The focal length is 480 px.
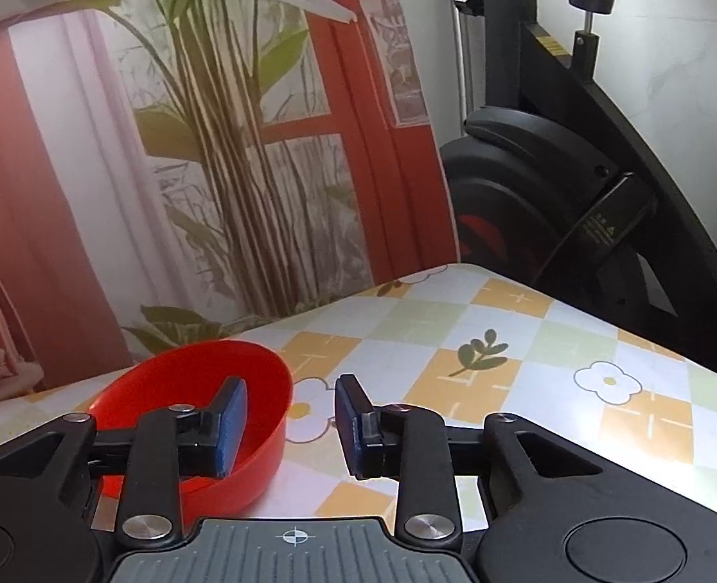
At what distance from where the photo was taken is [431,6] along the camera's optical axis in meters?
0.79

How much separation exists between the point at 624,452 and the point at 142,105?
0.48 m

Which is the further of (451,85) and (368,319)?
(451,85)

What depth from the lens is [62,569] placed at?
42mm

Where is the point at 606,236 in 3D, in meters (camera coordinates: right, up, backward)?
(0.257, 0.053, -0.443)

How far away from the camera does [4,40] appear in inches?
12.33

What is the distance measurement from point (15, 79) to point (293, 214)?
12.77 inches

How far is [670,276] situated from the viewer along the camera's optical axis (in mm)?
415

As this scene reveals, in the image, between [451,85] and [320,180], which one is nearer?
[320,180]

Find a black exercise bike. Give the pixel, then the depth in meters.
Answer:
[568,184], 0.487 meters

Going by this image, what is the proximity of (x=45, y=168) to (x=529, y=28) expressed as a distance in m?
0.54

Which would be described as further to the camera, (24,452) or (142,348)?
(142,348)

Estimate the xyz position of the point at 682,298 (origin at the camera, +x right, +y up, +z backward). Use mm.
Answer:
(334, -10, -407)

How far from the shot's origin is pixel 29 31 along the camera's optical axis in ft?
1.06

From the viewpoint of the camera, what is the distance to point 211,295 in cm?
50.5

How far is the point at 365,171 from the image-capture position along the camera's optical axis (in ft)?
1.64

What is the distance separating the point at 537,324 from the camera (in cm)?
31.1

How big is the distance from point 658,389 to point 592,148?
0.996 ft
